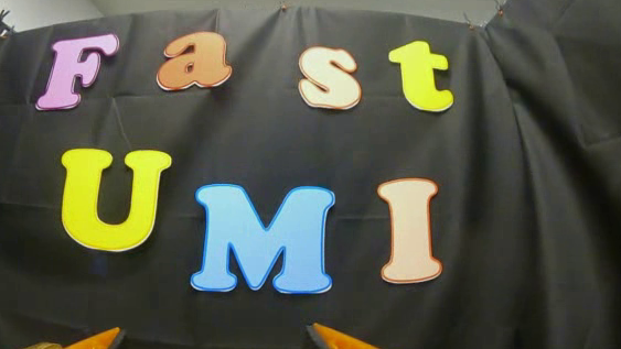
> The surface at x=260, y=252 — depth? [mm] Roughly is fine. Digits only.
863
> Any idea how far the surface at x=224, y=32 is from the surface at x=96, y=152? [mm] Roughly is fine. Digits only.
622
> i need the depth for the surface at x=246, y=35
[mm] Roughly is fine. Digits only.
1099
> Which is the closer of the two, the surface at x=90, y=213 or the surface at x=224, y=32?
surface at x=90, y=213
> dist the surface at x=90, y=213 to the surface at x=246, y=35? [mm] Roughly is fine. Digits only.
810
